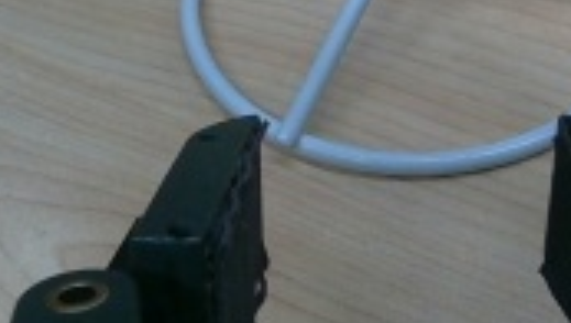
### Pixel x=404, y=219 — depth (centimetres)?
I'd estimate 16.5 centimetres.

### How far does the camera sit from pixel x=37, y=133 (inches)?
About 7.8 inches from the camera.

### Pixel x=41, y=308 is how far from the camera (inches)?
It's about 2.7 inches away.

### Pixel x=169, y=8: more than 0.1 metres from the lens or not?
yes

